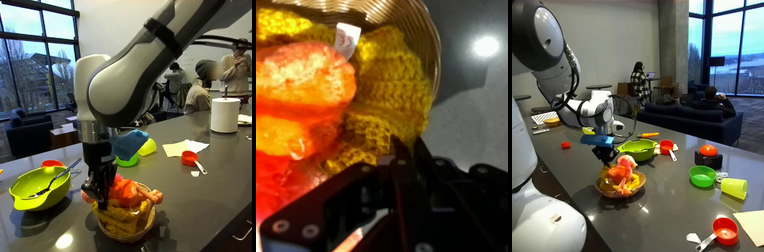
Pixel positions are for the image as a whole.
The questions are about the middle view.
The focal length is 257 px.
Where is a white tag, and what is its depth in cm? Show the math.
Pixel: (347, 38)
Edge pixels: (335, 38), (356, 44)
Size in pixels = √((356 - 335)² + (44 - 38)²) = 22 px
Actual size ≈ 1.6 cm
Depth = focal length · actual size / size in pixels = 257 · 1.6 / 22 = 18.7 cm
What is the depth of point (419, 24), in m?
0.223
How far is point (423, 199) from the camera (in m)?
0.093
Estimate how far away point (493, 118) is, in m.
0.278
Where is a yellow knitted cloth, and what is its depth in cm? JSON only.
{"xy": [393, 81], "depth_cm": 17.9}
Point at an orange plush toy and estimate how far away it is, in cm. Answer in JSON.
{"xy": [281, 77], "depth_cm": 16.4}
